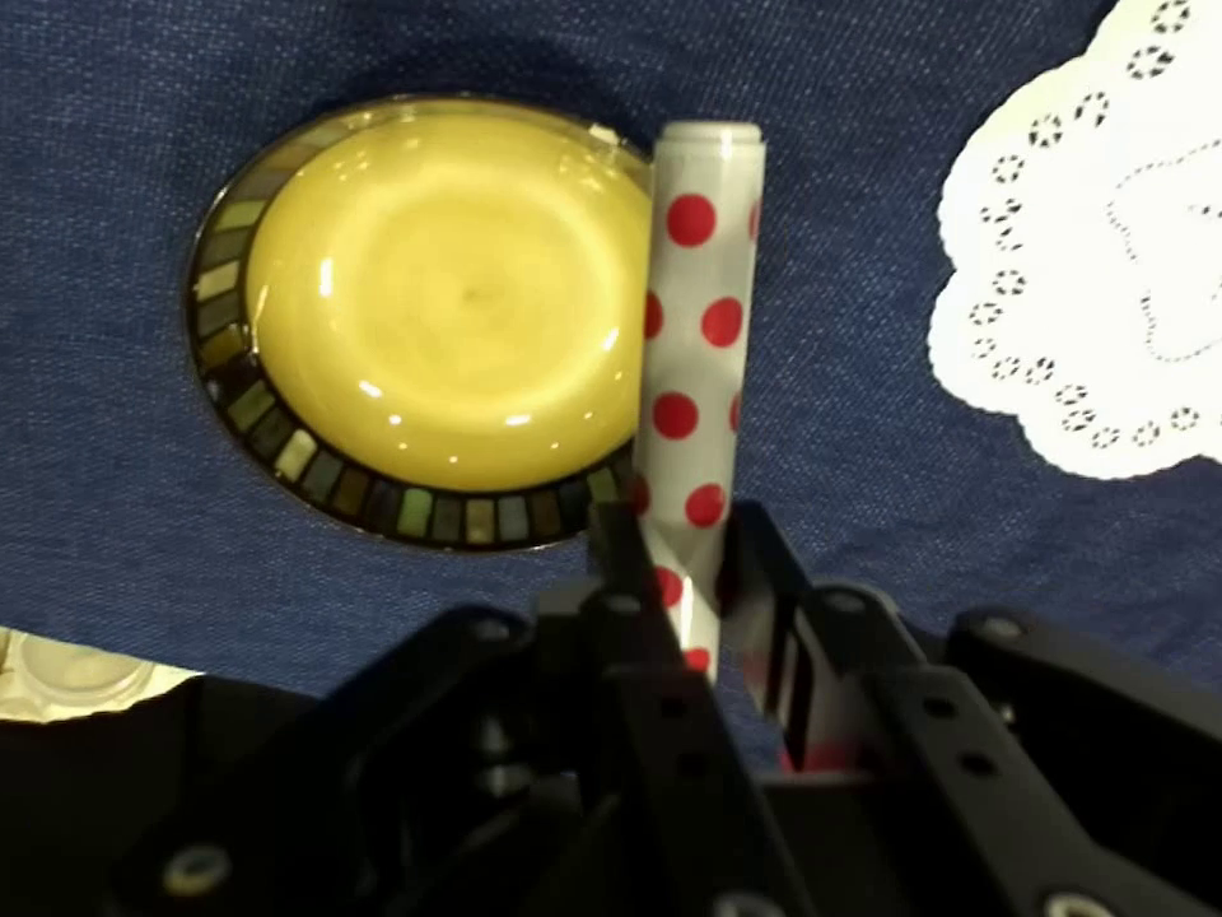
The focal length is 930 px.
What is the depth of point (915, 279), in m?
0.371
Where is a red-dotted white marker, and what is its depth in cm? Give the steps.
Pixel: (710, 154)
Opposite edges: (641, 394), (739, 402)
Apparent size = √((739 − 641)² + (402 − 394)²) = 98 px
Physical size ≈ 1.6 cm
Distance from the camera = focal length × physical size / apparent size = 930 × 1.6 / 98 = 15.2 cm
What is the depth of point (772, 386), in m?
0.408
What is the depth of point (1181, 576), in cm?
47.4
